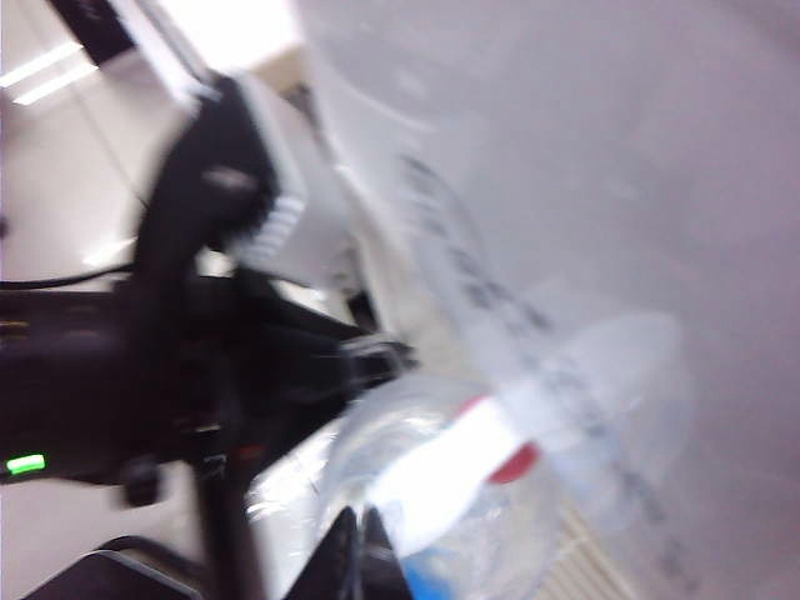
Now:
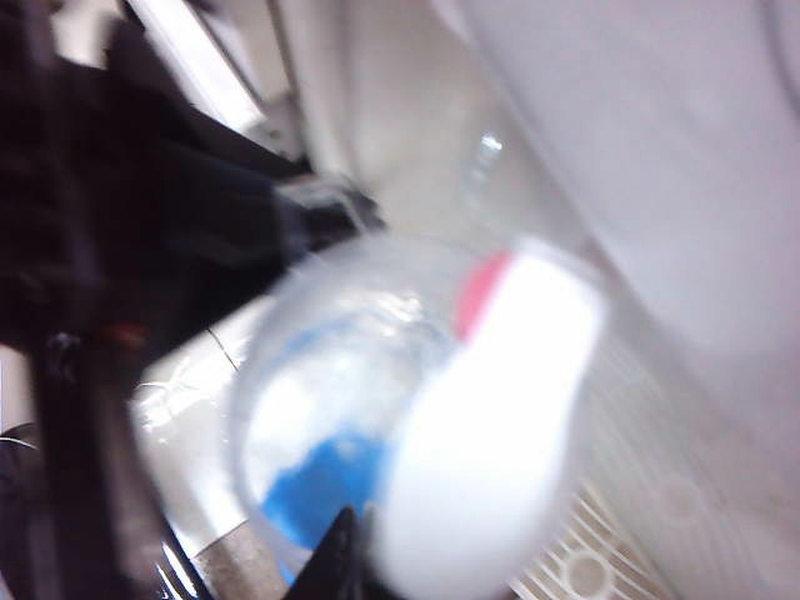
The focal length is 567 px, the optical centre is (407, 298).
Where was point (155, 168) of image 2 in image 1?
[276, 351]
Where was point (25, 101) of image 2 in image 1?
[206, 320]
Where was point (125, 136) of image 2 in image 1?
[258, 331]
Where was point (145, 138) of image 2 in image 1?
[269, 330]
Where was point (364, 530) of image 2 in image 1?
on the gripper
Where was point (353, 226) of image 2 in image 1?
[400, 371]
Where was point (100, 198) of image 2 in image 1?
[249, 375]
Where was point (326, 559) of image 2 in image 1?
on the gripper
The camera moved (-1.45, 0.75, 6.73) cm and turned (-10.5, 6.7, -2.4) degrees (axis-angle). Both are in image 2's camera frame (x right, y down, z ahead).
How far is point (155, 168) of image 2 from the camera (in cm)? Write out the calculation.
In image 1: (276, 351)
Lens distortion: small
With the camera's turn undone = (276, 351) rotated by (10.5, -6.7, 2.4) degrees = (204, 240)
Shift in y = 240 - 168 = 72 px
Pixels from centre = 240 - 298 = -58 px
Depth = (focal length · move down - pixels from centre · move ahead) / shift = (567 · 0.75 - (-58) · 6.73) / 72 = (425.25 - (-390.34)) / 72 = 815.59 / 72 = 11.3 cm
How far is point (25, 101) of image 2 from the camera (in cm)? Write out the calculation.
In image 1: (206, 320)
Lens distortion: small
With the camera's turn undone = (206, 320) rotated by (10.5, -6.7, 2.4) degrees = (126, 203)
Shift in y = 203 - 101 = 102 px
Pixels from centre = 203 - 298 = -95 px
Depth = (focal length · move down - pixels from centre · move ahead) / shift = (567 · 0.75 - (-95) · 6.73) / 102 = (425.25 - (-639.35)) / 102 = 1064.6 / 102 = 10.4 cm
